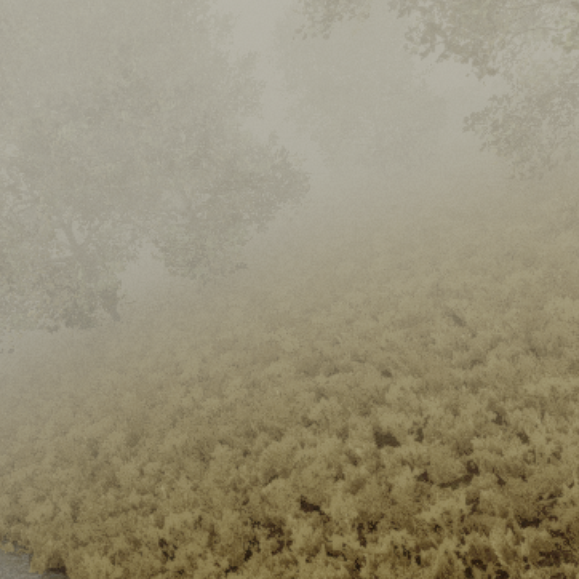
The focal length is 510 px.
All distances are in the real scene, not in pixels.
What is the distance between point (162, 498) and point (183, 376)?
5.08m

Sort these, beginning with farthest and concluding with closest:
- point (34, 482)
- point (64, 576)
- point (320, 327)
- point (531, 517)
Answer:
point (320, 327), point (34, 482), point (64, 576), point (531, 517)

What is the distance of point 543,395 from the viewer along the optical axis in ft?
24.8

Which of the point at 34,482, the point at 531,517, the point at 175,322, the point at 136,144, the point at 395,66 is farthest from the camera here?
the point at 395,66

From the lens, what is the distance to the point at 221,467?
8819 mm

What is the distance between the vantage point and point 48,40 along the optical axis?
21.5 meters

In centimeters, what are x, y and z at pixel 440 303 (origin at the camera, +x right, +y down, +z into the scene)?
(334, 43, 1253)

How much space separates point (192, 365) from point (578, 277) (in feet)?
30.1

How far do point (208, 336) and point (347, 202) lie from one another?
17754 mm

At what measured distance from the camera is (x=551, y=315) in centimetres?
941

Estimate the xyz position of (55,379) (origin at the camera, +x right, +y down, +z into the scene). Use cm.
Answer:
(-963, 368, 1950)

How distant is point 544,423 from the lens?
7.30 m

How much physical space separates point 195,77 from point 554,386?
23587 mm

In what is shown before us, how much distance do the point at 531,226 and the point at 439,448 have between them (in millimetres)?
9206

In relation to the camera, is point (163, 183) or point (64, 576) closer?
point (64, 576)

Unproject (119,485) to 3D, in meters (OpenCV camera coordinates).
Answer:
(-3.60, 4.15, 9.94)

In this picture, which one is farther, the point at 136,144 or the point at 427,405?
the point at 136,144

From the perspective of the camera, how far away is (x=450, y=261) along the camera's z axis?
15.0 metres

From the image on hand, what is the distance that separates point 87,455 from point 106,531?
3.90 m

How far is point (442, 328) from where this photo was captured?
1125 centimetres

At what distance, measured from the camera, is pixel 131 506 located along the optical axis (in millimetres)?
8543

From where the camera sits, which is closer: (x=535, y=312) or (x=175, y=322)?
(x=535, y=312)

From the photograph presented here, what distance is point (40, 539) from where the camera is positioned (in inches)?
308
